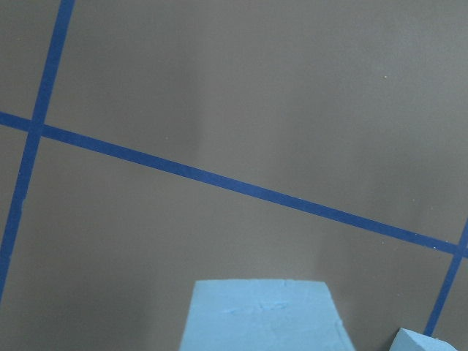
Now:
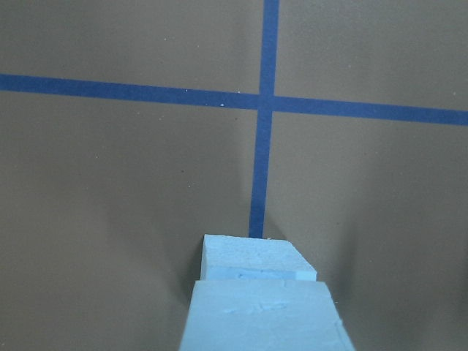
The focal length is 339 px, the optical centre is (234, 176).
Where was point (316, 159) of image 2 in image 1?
out of view
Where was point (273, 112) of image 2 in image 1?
[462, 258]
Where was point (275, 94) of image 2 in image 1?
[466, 246]
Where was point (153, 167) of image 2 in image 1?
[380, 278]
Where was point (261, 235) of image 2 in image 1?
[430, 334]
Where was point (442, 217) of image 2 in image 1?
out of view
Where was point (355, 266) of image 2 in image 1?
out of view
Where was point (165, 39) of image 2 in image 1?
[413, 200]
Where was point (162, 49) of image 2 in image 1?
[410, 206]
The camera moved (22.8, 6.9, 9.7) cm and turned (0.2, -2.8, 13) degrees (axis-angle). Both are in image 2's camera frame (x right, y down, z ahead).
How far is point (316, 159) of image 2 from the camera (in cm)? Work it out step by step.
Match in image 1: out of view, so can't triangulate
Depth: about 23.1 cm
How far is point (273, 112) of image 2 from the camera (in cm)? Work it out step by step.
Match in image 1: (462, 258)
Lens distortion: small
Corrected for the turn = (462, 258) rotated by (-0.2, 2.8, -13) degrees = (500, 205)
Disparity in x = 500 - 273 = 227 px
Pixels from centre = 500 - 234 = 266 px
Depth = (focal length * move right - pixels from centre * move ahead) / disparity = (339 * 22.8 - 266 * 9.7) / 227 = (7729.2 - 2580.2) / 227 = 5149 / 227 = 22.7 cm
